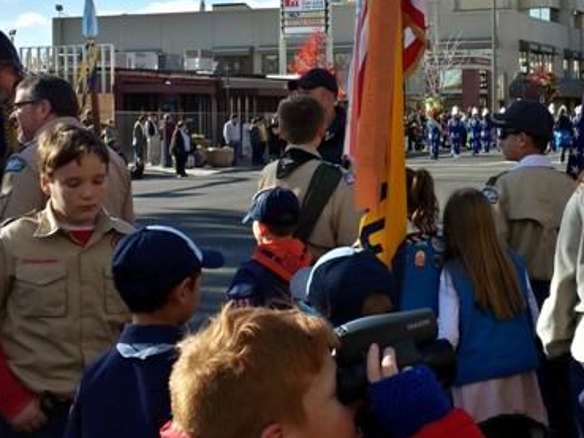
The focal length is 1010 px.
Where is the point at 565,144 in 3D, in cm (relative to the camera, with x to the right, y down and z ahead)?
(962, -261, 3474)

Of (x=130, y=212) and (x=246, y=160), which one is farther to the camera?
(x=246, y=160)

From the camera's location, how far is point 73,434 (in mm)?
2908

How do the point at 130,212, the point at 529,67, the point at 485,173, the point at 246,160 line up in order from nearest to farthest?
1. the point at 130,212
2. the point at 485,173
3. the point at 246,160
4. the point at 529,67

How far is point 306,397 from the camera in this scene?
1.82m

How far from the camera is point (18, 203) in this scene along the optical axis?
468 centimetres

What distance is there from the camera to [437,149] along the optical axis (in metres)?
41.8

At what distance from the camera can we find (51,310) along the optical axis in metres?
3.65

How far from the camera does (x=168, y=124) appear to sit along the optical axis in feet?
115

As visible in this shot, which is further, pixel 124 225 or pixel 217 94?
pixel 217 94

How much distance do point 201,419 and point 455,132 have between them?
4236 cm

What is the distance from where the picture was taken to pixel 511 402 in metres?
4.19

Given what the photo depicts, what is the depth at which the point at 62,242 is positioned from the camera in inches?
145

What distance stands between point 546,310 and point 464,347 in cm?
44

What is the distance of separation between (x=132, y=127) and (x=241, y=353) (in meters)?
38.2

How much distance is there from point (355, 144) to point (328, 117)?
4.76ft

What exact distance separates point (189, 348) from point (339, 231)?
3114 mm

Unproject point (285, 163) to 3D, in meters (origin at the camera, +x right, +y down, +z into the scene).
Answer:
(-0.03, -0.28, 5.03)

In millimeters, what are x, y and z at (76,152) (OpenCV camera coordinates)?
(-764, -239, 3638)

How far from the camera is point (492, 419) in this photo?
422 cm

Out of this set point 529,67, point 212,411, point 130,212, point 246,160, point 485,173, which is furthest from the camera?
point 529,67

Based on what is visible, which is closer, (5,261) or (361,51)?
(5,261)

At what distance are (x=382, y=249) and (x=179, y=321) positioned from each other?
5.96 feet
